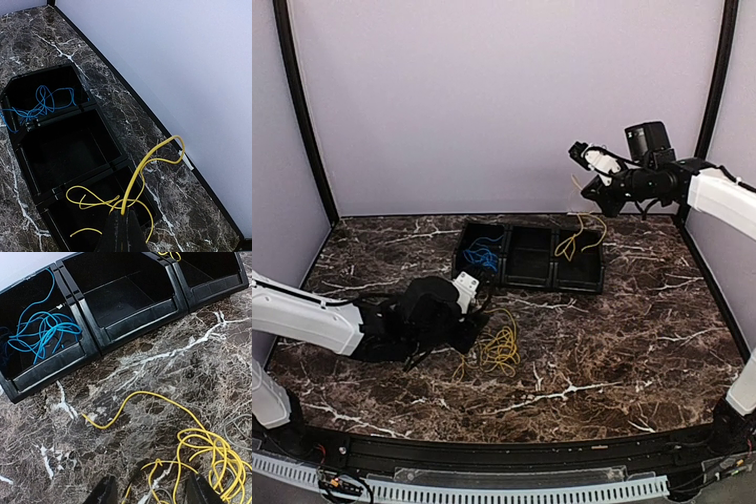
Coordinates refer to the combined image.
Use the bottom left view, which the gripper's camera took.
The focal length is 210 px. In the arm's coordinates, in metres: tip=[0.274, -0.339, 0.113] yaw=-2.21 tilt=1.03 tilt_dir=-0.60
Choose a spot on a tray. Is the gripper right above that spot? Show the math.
Tray: pixel (134, 322)
Where the gripper would land: (158, 492)
Offset right in the image ~ -0.021 m
Offset up in the image ~ 0.175 m
Image right, in the arm's axes = (cos(yaw), sin(yaw)) = (cos(-2.21), sin(-2.21)) = (-0.597, -0.803)
Image up, in the arm's axes = (-sin(yaw), cos(yaw)) = (0.803, -0.597)
Move = offset right * image right + offset up * image up = -0.021 * (-0.597, -0.803) + 0.175 * (0.803, -0.597) = (0.153, -0.088) m
Goal = tip + move = (0.274, -0.339) + (0.153, -0.088) = (0.427, -0.427) m
Length of the move = sqrt(0.153**2 + (-0.088)**2) = 0.177 m
Lined up (within 0.02 m)? 0.177 >= 0.02, so no
